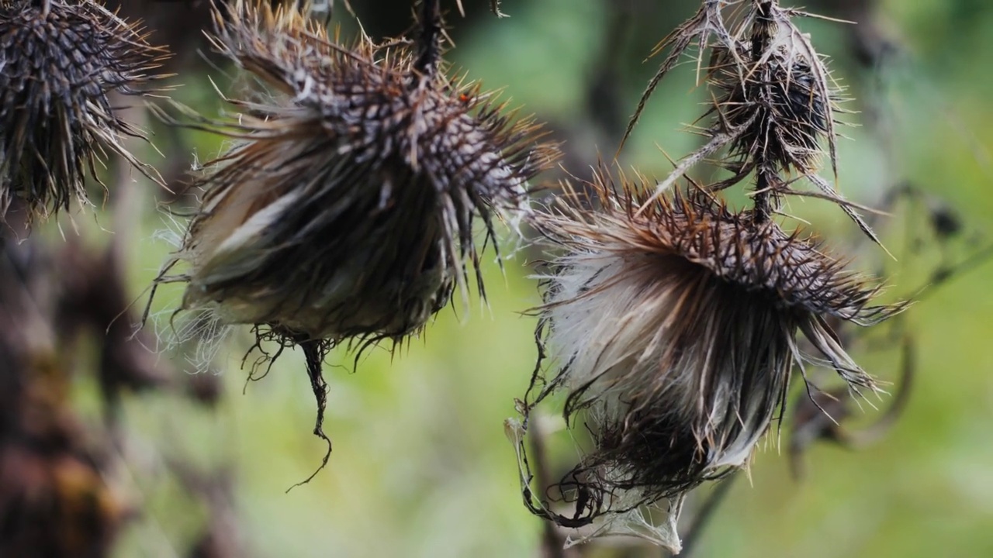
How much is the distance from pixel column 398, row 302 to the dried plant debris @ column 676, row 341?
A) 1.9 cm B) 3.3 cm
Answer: B)
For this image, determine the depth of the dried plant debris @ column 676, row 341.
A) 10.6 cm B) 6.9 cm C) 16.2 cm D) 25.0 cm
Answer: C)
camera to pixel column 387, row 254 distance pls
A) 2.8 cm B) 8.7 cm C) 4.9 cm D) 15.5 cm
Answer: D)
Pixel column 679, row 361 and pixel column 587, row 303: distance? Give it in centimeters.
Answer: 1.4 cm.
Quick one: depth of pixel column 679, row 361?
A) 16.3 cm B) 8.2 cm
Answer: A)
